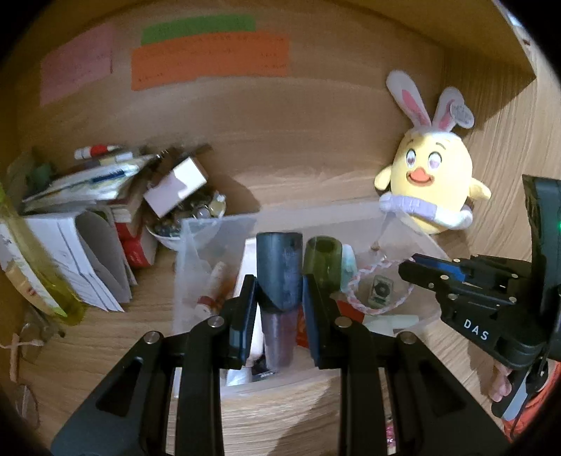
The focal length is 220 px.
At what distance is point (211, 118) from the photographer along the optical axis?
248 mm

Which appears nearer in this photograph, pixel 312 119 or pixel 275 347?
pixel 275 347

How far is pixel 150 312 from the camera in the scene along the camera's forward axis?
19.5 cm

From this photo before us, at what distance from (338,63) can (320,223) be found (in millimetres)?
235

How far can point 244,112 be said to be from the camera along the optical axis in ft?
0.837

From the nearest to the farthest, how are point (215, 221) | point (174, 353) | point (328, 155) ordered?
point (174, 353) < point (215, 221) < point (328, 155)

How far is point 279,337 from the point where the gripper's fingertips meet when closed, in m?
0.036

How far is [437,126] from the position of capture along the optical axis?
0.259 meters

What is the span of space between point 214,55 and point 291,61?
0.102 m

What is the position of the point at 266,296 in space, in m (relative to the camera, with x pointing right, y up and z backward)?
(-0.007, -0.036, -0.107)

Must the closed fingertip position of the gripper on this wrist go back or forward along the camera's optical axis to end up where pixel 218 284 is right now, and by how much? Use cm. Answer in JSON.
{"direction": "forward", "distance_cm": 6.9}

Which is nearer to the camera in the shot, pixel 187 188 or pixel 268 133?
pixel 187 188

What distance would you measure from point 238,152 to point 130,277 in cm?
22.2

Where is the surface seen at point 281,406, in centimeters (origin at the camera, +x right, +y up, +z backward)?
(0.1, -15.1, -13.5)

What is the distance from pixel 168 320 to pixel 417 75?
52.8 centimetres

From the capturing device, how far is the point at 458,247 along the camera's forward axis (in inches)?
11.61

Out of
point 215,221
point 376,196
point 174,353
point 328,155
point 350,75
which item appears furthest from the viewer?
point 376,196

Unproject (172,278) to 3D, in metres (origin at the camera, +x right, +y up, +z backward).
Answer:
(-0.132, -0.064, -0.236)

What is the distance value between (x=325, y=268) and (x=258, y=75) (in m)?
0.248

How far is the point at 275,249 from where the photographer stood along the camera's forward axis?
109 millimetres

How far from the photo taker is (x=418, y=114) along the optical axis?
0.888 feet

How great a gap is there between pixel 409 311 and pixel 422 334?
35mm

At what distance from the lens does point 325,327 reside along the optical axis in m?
0.078

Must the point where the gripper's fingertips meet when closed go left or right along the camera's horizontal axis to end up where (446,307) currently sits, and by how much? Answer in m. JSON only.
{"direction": "right", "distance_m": 0.105}

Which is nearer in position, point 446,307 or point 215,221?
point 446,307

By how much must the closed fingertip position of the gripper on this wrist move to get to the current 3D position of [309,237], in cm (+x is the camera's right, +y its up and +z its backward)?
(3.5, 2.1, -12.3)

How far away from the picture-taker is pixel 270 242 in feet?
0.363
